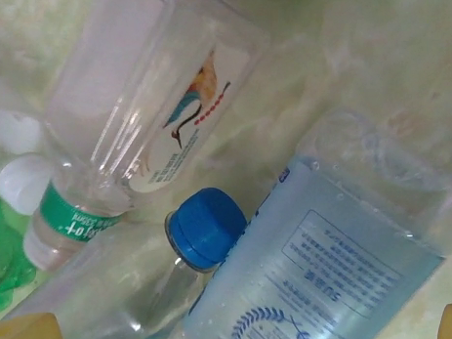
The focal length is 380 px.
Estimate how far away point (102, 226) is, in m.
0.188
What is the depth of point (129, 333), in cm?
15.7
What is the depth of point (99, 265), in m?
0.160
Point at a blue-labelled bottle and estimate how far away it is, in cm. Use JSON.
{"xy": [357, 223], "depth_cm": 11.5}
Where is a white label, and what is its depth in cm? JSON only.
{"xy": [205, 101], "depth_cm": 16.1}
